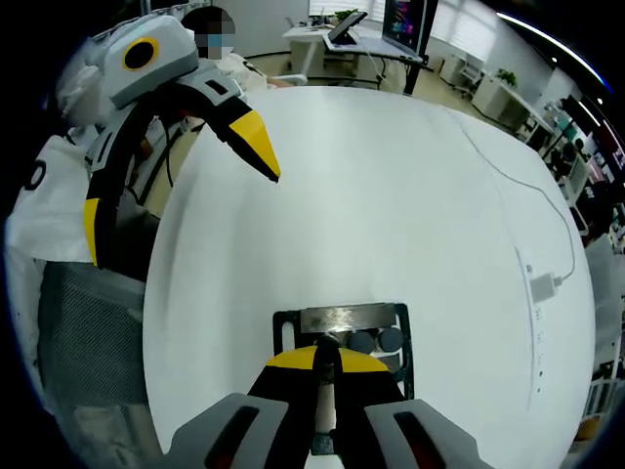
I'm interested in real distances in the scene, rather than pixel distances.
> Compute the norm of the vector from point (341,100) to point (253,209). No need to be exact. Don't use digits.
Thirty-two centimetres.
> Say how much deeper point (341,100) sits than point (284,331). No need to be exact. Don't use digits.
Eighteen centimetres.
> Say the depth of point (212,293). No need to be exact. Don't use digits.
Twenty centimetres.
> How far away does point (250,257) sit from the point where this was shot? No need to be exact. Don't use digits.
Twenty-two centimetres.
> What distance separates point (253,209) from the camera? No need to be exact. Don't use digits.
Twenty-four centimetres.
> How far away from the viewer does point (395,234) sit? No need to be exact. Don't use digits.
Twenty-four centimetres.
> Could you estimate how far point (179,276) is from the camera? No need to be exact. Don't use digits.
Twenty centimetres.
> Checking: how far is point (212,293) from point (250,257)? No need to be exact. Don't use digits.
Six centimetres.
